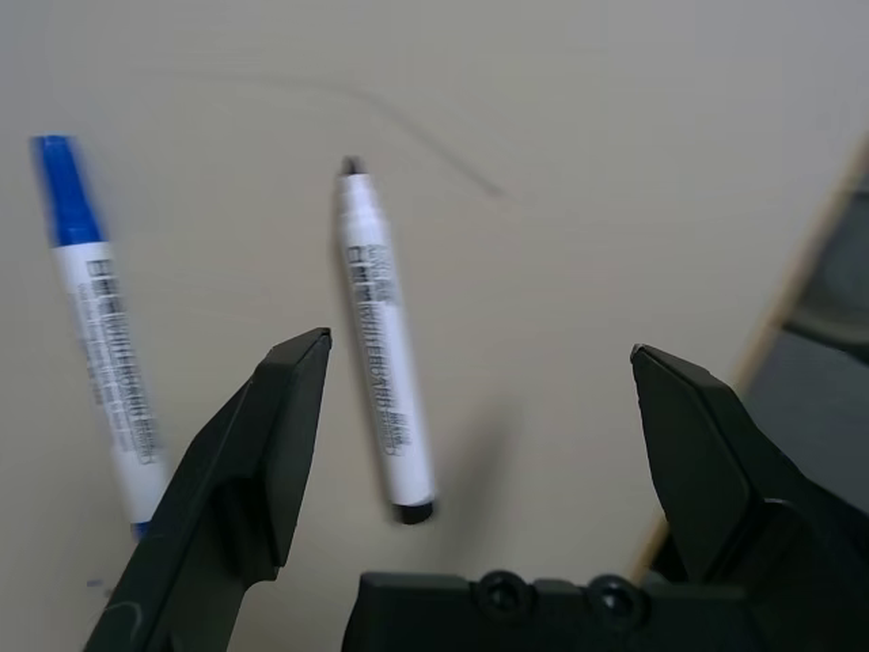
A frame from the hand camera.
> Would rotating the camera to the right push the blue cap at pixel (76,227) further from the centre of view? Format: JSON
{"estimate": "yes"}
> Would the blue cap at pixel (76,227) be cut away before the middle if you cropped the photo bit by bit from its right side? Format: JSON
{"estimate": "no"}
